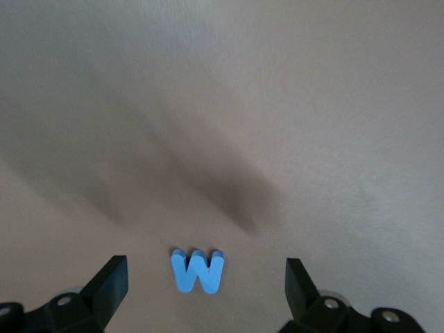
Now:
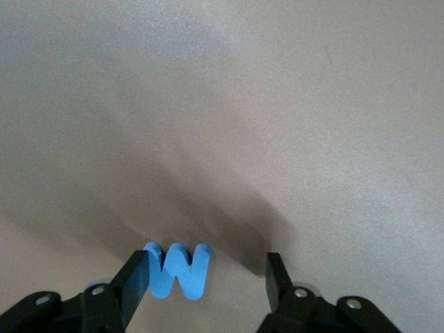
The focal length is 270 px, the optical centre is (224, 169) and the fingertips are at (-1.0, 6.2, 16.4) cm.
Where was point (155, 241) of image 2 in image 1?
[180, 247]
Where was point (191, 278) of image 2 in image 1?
[209, 277]
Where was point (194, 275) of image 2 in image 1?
[212, 274]
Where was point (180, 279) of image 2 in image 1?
[201, 278]
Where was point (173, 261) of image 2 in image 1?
[195, 264]
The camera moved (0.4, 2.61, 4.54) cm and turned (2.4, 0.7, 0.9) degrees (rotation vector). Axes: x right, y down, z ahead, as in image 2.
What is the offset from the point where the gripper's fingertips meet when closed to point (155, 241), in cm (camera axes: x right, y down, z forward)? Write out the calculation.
Match in image 1: (180, 247)
Lens distortion: small
Without the rotation = (180, 247) rotated by (-2.4, -0.7, -0.9) degrees = (177, 260)
Parallax in x = 177 - 155 = 22 px
Pixels from centre = 177 - 224 = -47 px
Depth = (focal length · move right - pixels from centre · move ahead) / parallax = (270 · 0.4 - (-47) · 4.54) / 22 = (108 - (-213.38)) / 22 = 321.38 / 22 = 14.6 cm
Right of the camera = (x - centre x) · depth / focal length = (155 - 224) · 14.6 / 270 = -3.7 cm
Down from the camera = (y - centre y) · depth / focal length = (241 - 169) · 14.6 / 270 = 3.9 cm
Offset = (right, down, depth) - fingertips = (-3.7, 3.9, 14.6) - (-1.0, 6.2, 16.4) = (-2.7, -2.3, -1.8) cm
Between the fingers? no
